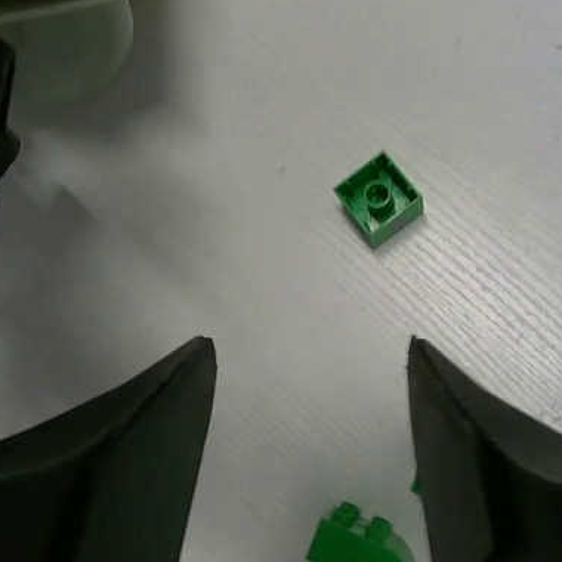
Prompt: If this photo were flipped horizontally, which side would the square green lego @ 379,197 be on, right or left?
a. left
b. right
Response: a. left

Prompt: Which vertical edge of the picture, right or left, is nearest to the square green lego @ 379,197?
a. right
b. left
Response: a. right

